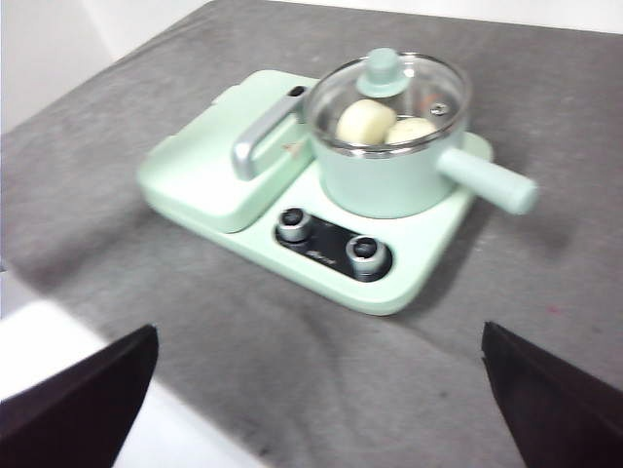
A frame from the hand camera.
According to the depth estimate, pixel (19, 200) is 67cm from the camera.
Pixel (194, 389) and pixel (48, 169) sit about 50cm from each other.
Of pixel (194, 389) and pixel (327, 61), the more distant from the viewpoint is pixel (327, 61).
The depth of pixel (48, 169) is 71cm.
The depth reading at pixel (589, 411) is 8cm.
